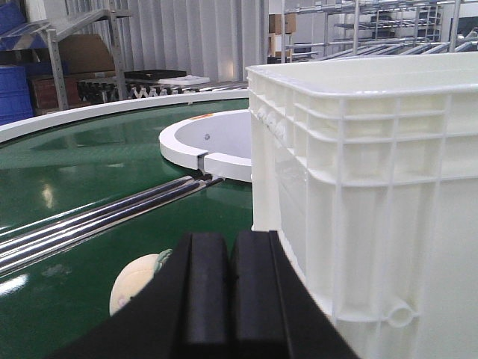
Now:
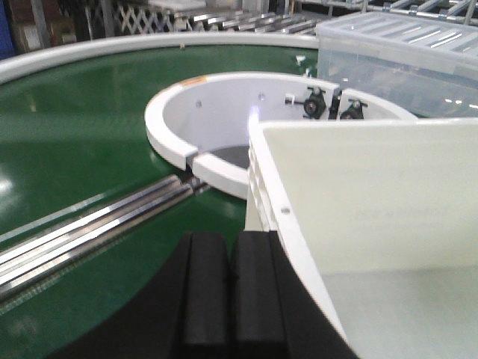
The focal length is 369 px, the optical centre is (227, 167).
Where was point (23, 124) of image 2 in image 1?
[49, 155]
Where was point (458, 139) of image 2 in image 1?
[428, 71]
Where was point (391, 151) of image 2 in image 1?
[371, 84]
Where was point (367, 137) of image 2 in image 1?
[348, 73]
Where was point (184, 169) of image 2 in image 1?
[196, 168]
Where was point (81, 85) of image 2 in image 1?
[100, 131]
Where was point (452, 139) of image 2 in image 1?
[422, 71]
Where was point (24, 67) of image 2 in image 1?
[49, 122]
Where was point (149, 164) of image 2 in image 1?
[163, 170]
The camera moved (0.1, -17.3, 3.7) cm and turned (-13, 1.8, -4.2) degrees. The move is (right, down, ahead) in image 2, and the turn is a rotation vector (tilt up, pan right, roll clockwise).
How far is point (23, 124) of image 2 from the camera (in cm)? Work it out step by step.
Match in image 1: (49, 155)
Lens distortion: small
Corrected for the turn = (49, 155) rotated by (13, -1.8, 4.2) degrees = (32, 54)
Shift in y = 54 - 124 = -70 px
Pixels from centre = 54 - 167 = -113 px
Depth = (focal length · move down - pixels from centre · move ahead) / shift = (369 · (-17.3) - (-113) · 3.7) / (-70) = (-6383.7 - (-418.1)) / (-70) = -5965.6 / (-70) = 85.2 cm
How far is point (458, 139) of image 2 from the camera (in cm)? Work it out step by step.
Match in image 1: (428, 71)
Lens distortion: small
Corrected for the turn = (428, 71) rotated by (13, -1.8, 4.2) degrees = (440, -7)
Shift in y = -7 - 139 = -146 px
Pixels from centre = -7 - 167 = -174 px
Depth = (focal length · move down - pixels from centre · move ahead) / shift = (369 · (-17.3) - (-174) · 3.7) / (-146) = (-6383.7 - (-643.8)) / (-146) = -5739.9 / (-146) = 39.3 cm
